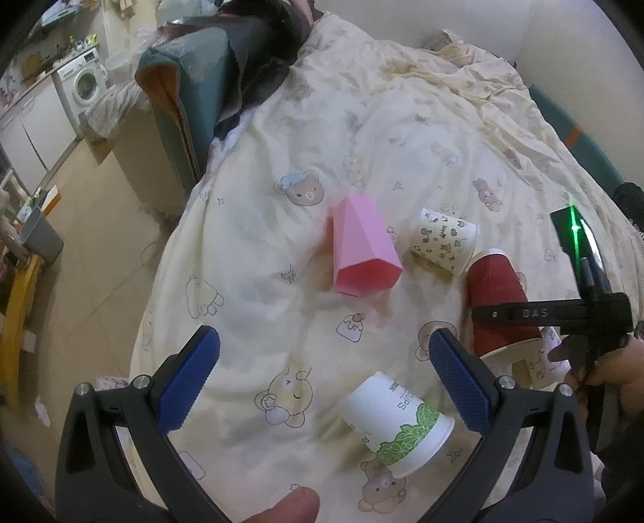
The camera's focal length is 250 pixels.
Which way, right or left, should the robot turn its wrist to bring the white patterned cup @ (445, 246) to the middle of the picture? right
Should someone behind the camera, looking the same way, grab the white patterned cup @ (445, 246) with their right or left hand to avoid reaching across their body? right
